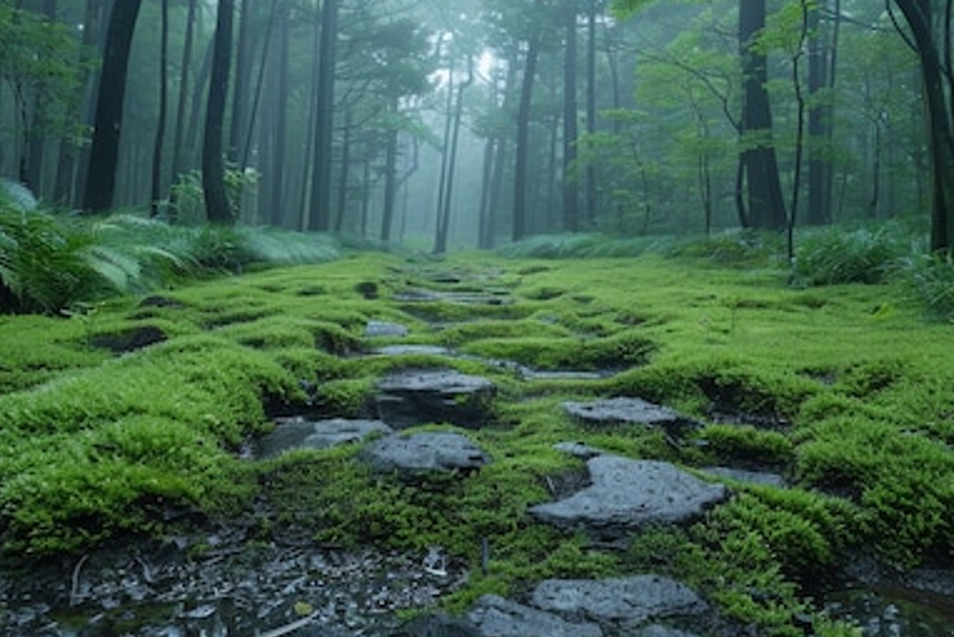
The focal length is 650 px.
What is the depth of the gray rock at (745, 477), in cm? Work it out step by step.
Edges: (704, 472), (786, 481)
Physical size ≈ 27.0 cm
Size in pixels = √((786 - 704)² + (481 - 472)²) = 82 px
Depth = focal length × physical size / size in pixels = 650 × 27.0 / 82 = 214.0 cm
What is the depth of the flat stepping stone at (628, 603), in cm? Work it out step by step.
Edges: (532, 605), (701, 597)
Physical size ≈ 35.1 cm
Size in pixels = √((701 - 532)² + (605 - 597)²) = 169 px
Depth = focal length × physical size / size in pixels = 650 × 35.1 / 169 = 135.0 cm
